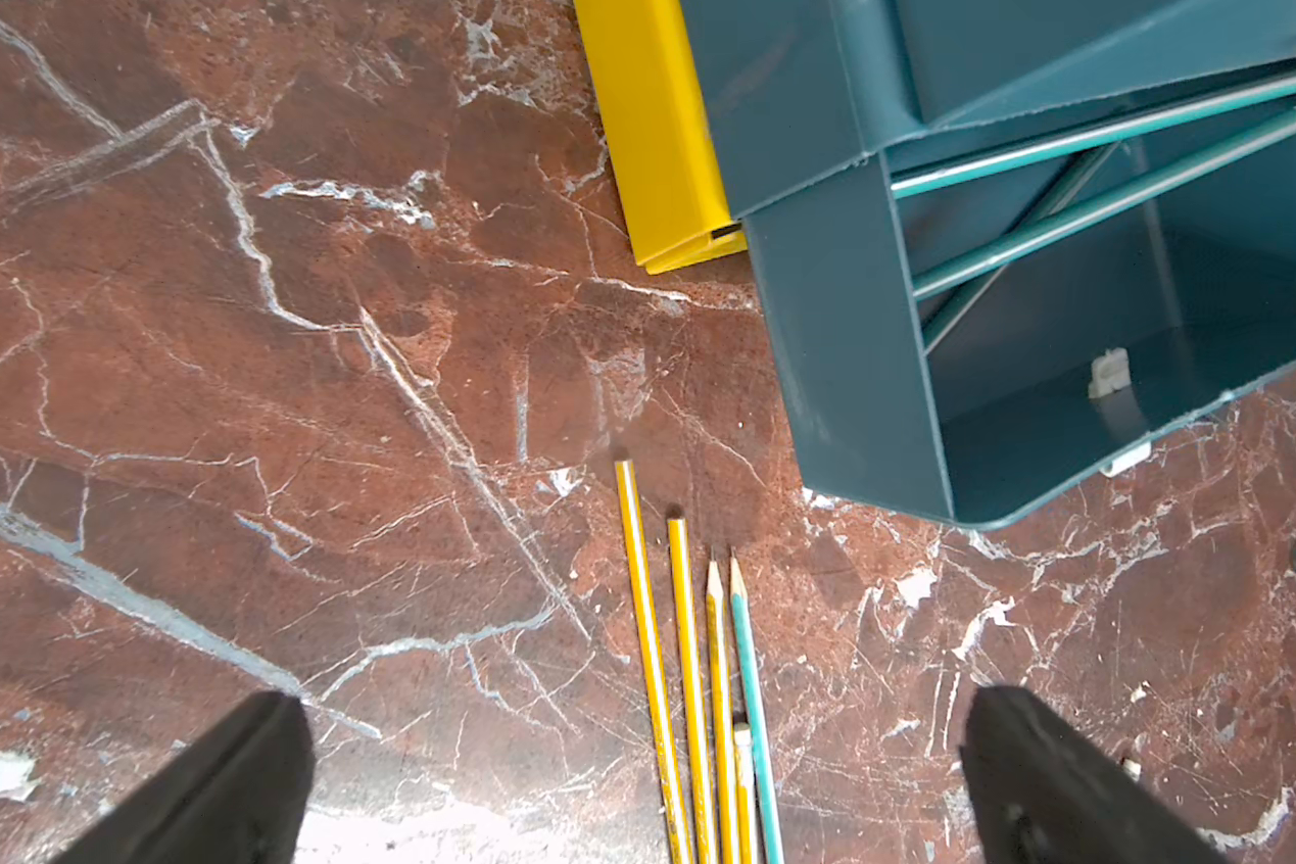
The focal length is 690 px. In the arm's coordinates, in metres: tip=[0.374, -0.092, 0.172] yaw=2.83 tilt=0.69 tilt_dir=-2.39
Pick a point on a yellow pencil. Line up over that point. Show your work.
Yellow pencil: pixel (622, 469)
Spot straight below the gripper: (466, 541)
Offset right in the image ~ 0.059 m
Offset up in the image ~ 0.022 m
Image right, in the arm's axes = (cos(yaw), sin(yaw)) = (cos(2.83), sin(2.83)) = (-0.952, 0.307)
Image up, in the arm's axes = (-sin(yaw), cos(yaw)) = (-0.307, -0.952)
Move = offset right * image right + offset up * image up = 0.059 * (-0.952, 0.307) + 0.022 * (-0.307, -0.952) = (-0.063, -0.003) m
New position = tip + move = (0.374, -0.092) + (-0.063, -0.003) = (0.311, -0.095) m
Length of the move = sqrt((-0.063)**2 + (-0.003)**2) = 0.063 m
Lined up before the move (within 0.02 m)? 0.063 >= 0.02, so no
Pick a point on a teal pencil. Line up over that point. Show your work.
Teal pencil: pixel (737, 591)
Spot straight below the gripper: (466, 541)
Offset right in the image ~ 0.108 m
Offset up in the image ~ -0.025 m
Image right, in the arm's axes = (cos(yaw), sin(yaw)) = (cos(2.83), sin(2.83)) = (-0.952, 0.307)
Image up, in the arm's axes = (-sin(yaw), cos(yaw)) = (-0.307, -0.952)
Move = offset right * image right + offset up * image up = 0.108 * (-0.952, 0.307) + (-0.025) * (-0.307, -0.952) = (-0.095, 0.057) m
New position = tip + move = (0.374, -0.092) + (-0.095, 0.057) = (0.279, -0.035) m
Length of the move = sqrt((-0.095)**2 + 0.057**2) = 0.111 m
Lined up before the move (within 0.02 m)? 0.111 >= 0.02, so no
